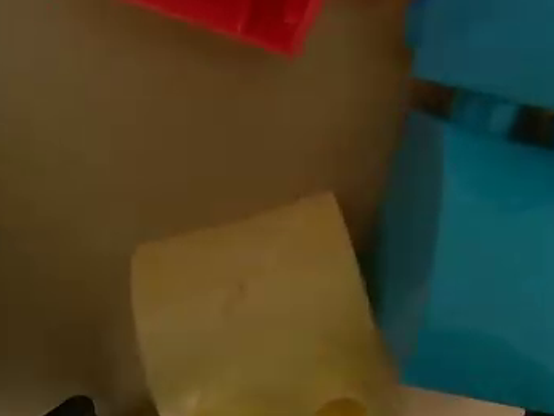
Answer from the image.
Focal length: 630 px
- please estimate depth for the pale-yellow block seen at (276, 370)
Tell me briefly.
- The camera is separated from the pale-yellow block seen at (276, 370) by 8.6 centimeters.
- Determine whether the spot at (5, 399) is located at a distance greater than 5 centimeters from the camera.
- Yes
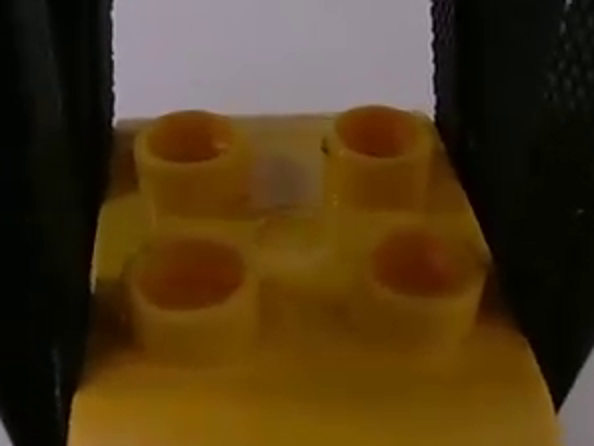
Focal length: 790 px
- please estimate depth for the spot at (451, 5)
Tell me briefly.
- The camera is separated from the spot at (451, 5) by 7.3 centimeters.
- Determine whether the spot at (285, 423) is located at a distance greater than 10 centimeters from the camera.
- No
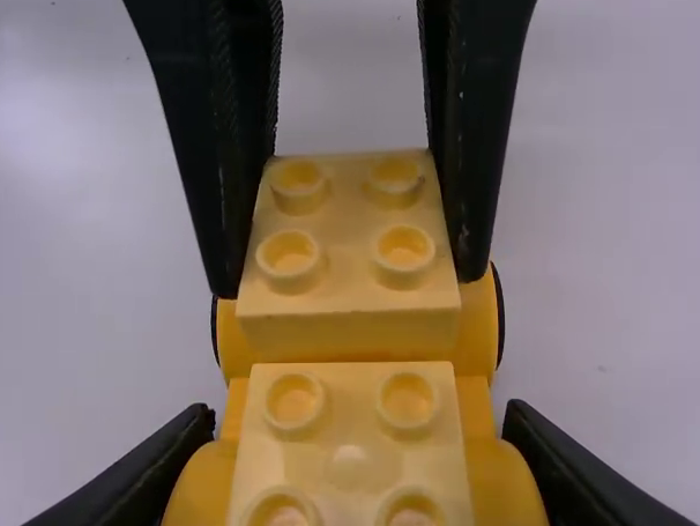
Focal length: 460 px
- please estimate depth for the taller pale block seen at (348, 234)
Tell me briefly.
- The camera is separated from the taller pale block seen at (348, 234) by 7.2 centimeters.
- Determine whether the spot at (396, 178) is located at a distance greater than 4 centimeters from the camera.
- Yes
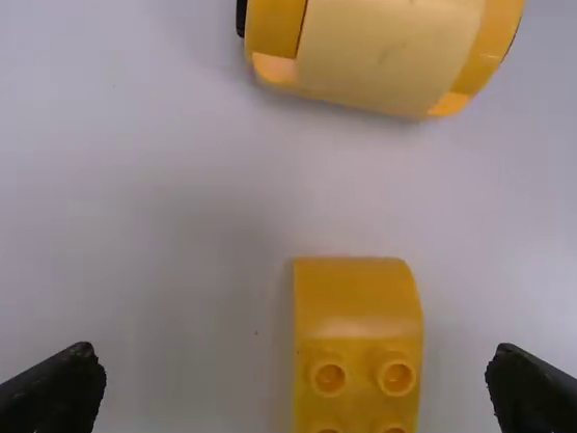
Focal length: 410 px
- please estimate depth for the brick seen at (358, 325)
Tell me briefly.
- The camera is separated from the brick seen at (358, 325) by 9.6 centimeters.
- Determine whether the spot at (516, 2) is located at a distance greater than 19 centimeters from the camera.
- No
